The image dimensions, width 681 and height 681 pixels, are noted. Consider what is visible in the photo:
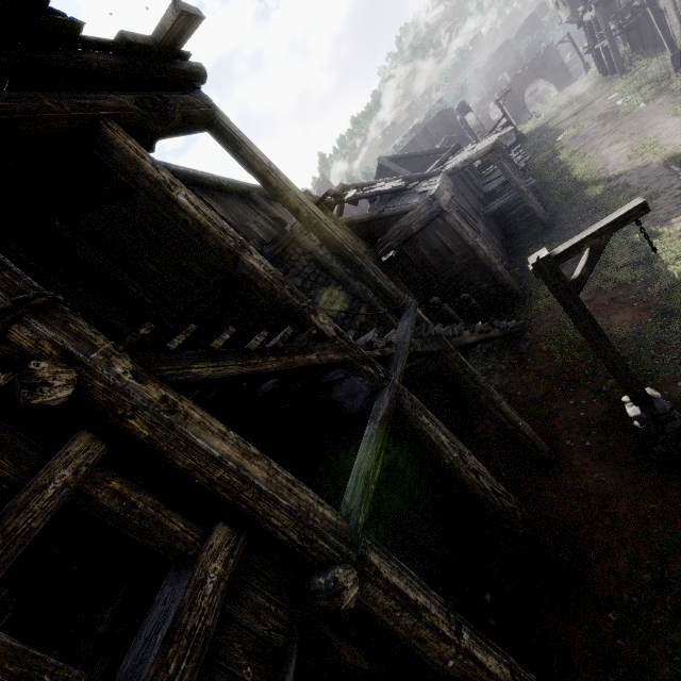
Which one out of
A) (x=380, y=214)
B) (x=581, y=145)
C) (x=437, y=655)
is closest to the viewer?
(x=437, y=655)

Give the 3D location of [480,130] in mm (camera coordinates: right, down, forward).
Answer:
(11737, -17628, 28562)

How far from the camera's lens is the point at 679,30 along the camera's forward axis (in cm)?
2059

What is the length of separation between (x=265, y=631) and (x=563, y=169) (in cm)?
2607

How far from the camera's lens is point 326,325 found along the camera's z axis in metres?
4.64

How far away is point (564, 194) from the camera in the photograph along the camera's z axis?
57.5 ft

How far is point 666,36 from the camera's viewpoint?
17578 mm

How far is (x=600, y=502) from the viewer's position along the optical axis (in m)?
6.65

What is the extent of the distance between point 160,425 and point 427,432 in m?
3.71

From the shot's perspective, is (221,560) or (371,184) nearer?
(221,560)

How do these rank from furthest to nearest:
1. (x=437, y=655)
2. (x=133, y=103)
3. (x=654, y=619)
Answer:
(x=654, y=619)
(x=133, y=103)
(x=437, y=655)

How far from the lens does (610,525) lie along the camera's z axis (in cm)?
620

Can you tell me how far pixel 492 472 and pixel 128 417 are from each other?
8.65 m

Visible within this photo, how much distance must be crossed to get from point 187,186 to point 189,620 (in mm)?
7800

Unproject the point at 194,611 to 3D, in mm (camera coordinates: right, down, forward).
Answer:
(-1005, 1859, 2338)

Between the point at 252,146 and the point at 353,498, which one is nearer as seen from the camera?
the point at 353,498

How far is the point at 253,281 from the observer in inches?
172

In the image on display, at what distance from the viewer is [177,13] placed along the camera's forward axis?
166 inches

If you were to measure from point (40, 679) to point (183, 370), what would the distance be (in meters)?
2.00

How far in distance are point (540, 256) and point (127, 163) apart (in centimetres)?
572

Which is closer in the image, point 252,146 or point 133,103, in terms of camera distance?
point 133,103

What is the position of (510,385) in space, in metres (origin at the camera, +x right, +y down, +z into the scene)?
(5.29, 1.41, 10.62)

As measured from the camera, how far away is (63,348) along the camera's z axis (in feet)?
8.06
